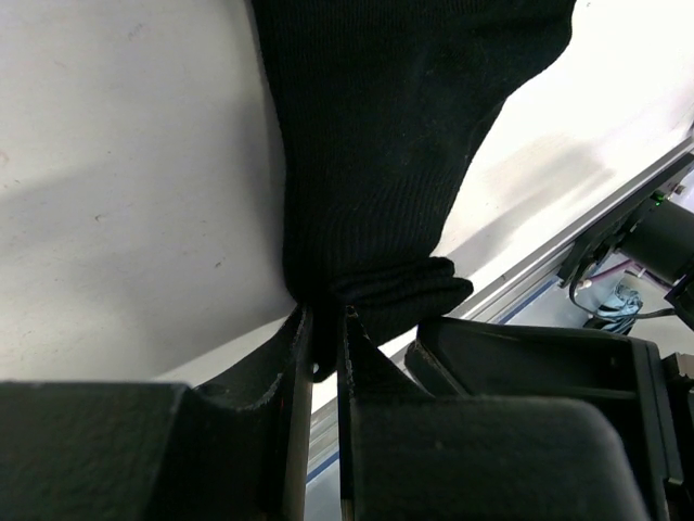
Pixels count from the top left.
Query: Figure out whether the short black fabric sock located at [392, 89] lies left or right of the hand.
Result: right
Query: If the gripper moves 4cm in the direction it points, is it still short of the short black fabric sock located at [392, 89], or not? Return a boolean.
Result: false
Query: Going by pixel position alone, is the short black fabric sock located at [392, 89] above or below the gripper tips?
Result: above
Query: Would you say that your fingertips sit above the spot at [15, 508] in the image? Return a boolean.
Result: true
